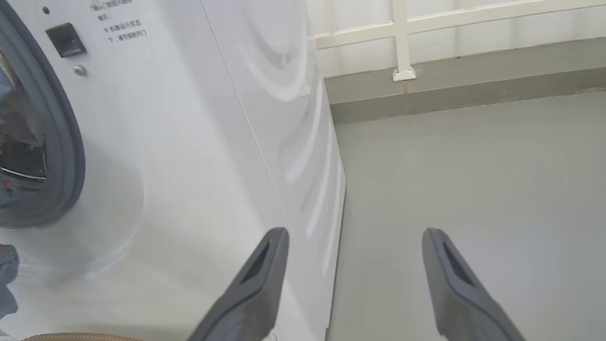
The 3D distance between point 409,337 and the floor at 593,211 comes to 15.4 inches.
From the camera's viewpoint, the farther of the floor at 593,211 and point 252,204 is the floor at 593,211.
Point 339,184 sits 26.8 inches from the camera.
Comparing how far point 284,61 and point 213,90 are from the camera, the nearer is point 213,90.
Of point 158,73 and point 409,337, the shallower in depth is point 158,73.
The distance between the lens and point 501,217 is 22.4 inches.
Taking depth into account, point 501,217 and point 213,90 are 21.3 inches apart.
